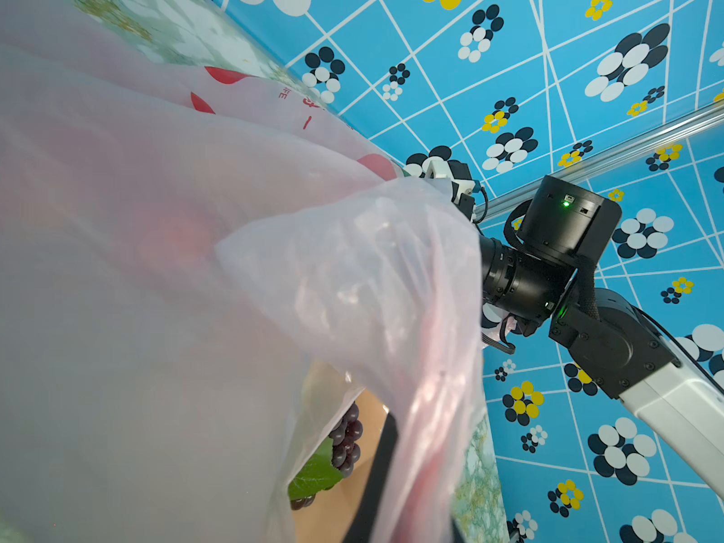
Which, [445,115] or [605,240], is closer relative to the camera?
[605,240]

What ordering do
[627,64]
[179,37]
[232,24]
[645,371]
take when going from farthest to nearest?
[627,64]
[232,24]
[179,37]
[645,371]

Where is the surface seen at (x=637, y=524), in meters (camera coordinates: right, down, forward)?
(0.519, 0.448, 0.538)

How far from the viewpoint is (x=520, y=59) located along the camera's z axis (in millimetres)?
491

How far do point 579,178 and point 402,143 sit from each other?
0.473m

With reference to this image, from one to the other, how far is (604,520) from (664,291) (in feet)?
1.467

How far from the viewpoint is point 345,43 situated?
47.6 centimetres

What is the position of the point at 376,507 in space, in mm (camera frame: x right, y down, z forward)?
(4, 45, 65)

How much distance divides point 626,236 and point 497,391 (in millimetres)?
463

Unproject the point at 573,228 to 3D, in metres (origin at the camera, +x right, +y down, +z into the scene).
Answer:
(0.185, -0.035, 0.244)

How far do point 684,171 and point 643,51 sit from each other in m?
0.288

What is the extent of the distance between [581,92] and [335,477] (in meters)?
0.724

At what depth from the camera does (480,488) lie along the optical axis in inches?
23.40

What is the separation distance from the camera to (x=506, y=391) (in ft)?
2.436

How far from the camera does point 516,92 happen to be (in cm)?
54.5

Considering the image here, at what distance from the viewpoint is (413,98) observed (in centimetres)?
56.1

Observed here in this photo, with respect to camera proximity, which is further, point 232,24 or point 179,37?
point 232,24

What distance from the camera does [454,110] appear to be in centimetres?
58.4

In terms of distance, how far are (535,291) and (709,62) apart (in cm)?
66.3

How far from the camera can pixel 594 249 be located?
24.0 centimetres

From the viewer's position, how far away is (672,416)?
0.662 ft

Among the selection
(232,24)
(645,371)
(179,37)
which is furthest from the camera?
(232,24)

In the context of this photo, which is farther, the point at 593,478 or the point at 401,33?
the point at 593,478
